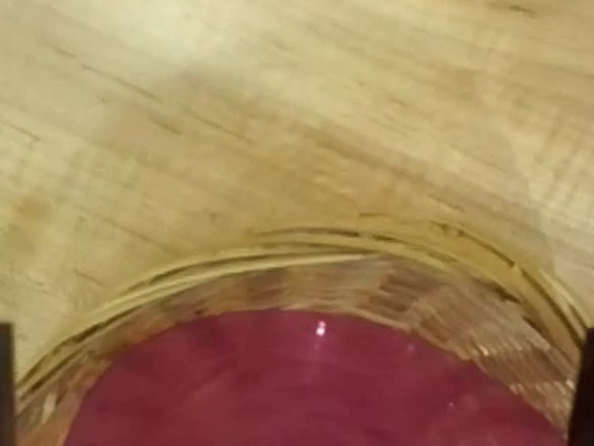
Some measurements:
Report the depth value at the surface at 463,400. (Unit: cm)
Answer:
Approximately 27.3 cm
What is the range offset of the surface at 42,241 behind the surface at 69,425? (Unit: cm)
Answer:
Approximately 3.9 cm
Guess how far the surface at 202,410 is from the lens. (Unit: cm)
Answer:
Approximately 26.6 cm
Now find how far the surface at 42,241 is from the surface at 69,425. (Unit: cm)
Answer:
Approximately 6.3 cm
